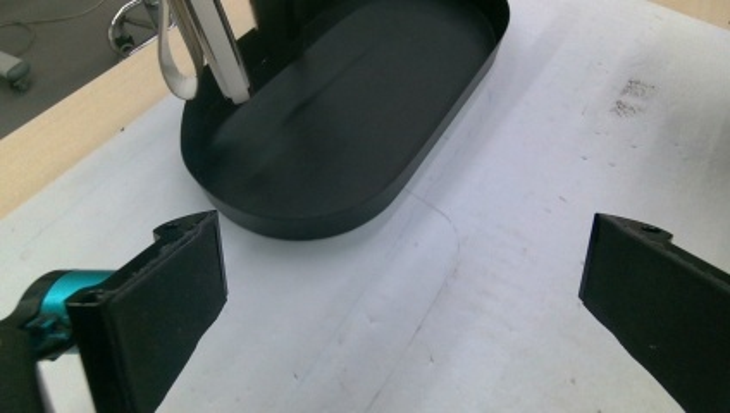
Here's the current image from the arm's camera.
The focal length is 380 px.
Input: camera to the pale utensil @ (x=207, y=47) longer than camera to the surface at (x=353, y=190)?
A: No
B: Yes
Output: A
Input: Guess how far the surface at (x=290, y=160) is from the lens.
A: 25 centimetres
B: 15 centimetres
Output: A
Input: The surface at (x=510, y=284) or the surface at (x=159, y=123): which one is farther away from the camera?
A: the surface at (x=159, y=123)
B: the surface at (x=510, y=284)
Output: A
Input: Find the depth of the surface at (x=586, y=320).
A: 21 centimetres
B: 69 centimetres
C: 38 centimetres
Output: A
Input: What's the depth of the surface at (x=198, y=353) in this frame?
A: 19 centimetres
B: 11 centimetres
Output: A
Input: Give me the depth of the surface at (x=376, y=202).
A: 11 centimetres
B: 6 centimetres
C: 22 centimetres
Output: C
Input: So how far is the surface at (x=510, y=284) from the pale utensil @ (x=207, y=47)?
A: 101 centimetres
B: 35 centimetres
C: 21 centimetres
D: 60 centimetres
Output: C
Input: Estimate, in the real 3D scene, the distance from the surface at (x=159, y=123) to the surface at (x=376, y=202).
A: 4 centimetres
B: 17 centimetres
C: 2 centimetres
D: 8 centimetres
Output: B
